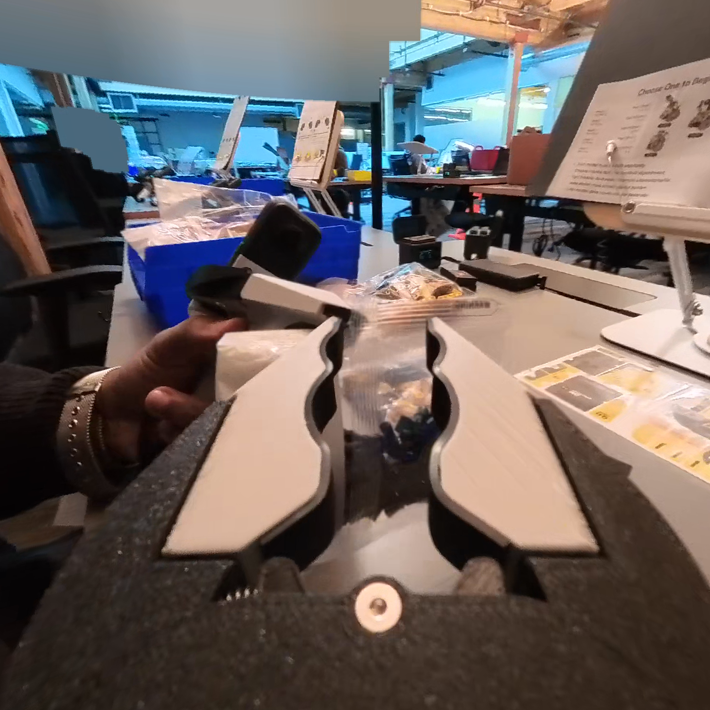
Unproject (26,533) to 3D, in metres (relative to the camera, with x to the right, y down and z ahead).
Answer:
(-0.702, 0.387, 0.915)

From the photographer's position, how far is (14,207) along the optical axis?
1.565 m

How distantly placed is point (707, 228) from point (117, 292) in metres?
0.757

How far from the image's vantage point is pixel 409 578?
0.620 feet

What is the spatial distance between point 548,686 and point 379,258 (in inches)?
33.66

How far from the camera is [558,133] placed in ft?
1.492

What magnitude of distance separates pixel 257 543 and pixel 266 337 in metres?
0.100

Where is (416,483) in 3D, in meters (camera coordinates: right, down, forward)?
(0.025, 0.051, 0.152)

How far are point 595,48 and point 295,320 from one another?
1.705ft

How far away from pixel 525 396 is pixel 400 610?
59mm

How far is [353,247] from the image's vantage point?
56.9 cm

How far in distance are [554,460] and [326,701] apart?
0.056m

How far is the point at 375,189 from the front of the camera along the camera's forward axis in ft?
5.707

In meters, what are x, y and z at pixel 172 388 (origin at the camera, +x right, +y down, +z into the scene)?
(-0.102, 0.019, 0.235)

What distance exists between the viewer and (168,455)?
83 mm

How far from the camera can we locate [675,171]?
33.1 cm

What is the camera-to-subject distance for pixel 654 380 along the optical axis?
33.5cm

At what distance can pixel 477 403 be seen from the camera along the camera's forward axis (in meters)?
0.091
